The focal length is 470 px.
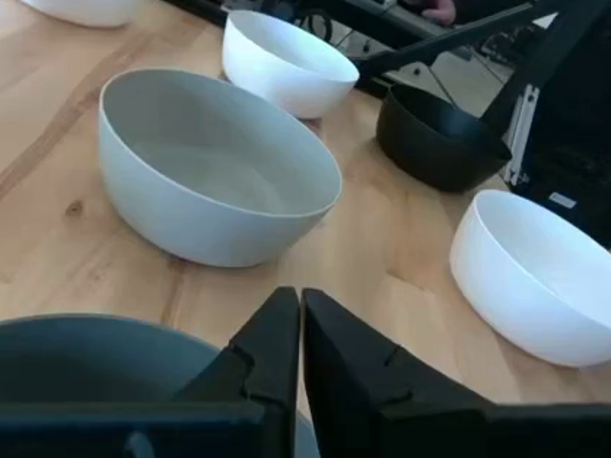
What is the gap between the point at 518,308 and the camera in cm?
35.3

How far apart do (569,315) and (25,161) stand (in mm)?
374

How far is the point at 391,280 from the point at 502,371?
98 millimetres

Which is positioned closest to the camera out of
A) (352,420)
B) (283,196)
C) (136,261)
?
(352,420)

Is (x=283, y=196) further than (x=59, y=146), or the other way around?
(x=283, y=196)

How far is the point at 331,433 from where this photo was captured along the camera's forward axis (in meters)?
0.077

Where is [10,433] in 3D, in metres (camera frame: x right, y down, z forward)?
(-0.022, 0.015, 0.032)

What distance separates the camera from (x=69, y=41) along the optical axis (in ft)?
1.300

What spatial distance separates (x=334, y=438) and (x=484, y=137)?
1.804 feet

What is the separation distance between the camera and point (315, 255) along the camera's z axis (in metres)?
0.340

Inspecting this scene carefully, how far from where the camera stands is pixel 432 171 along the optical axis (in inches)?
20.28

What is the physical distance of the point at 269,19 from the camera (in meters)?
0.516

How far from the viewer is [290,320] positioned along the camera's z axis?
8.6 cm

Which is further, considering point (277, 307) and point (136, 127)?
point (136, 127)

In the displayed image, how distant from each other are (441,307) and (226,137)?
0.676 feet

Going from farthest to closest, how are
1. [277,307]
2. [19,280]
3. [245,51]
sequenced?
[245,51] → [19,280] → [277,307]

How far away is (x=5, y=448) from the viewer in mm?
33

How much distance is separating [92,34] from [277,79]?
0.602 feet

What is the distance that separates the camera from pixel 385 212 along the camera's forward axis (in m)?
0.439

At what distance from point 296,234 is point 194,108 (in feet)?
0.414

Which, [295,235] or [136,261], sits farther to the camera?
[295,235]

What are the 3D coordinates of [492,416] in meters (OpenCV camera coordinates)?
(0.014, 0.014, 0.036)

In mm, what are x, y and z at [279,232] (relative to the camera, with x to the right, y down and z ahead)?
(-16, 2, 272)
